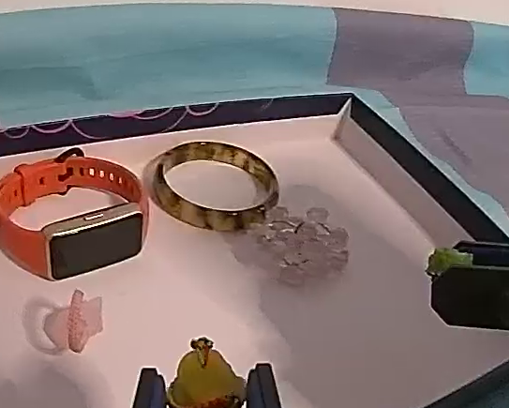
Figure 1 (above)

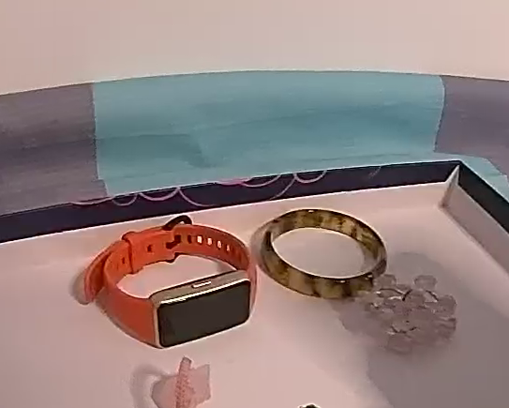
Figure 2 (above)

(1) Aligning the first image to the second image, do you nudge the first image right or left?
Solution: Right.
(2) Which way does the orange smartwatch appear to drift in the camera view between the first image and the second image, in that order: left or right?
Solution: Right.
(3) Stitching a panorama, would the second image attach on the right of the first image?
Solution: No.
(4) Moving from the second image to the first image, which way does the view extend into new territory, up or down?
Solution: Down.
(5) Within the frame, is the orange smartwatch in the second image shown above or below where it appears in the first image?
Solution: Below.
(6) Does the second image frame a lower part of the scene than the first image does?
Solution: No.
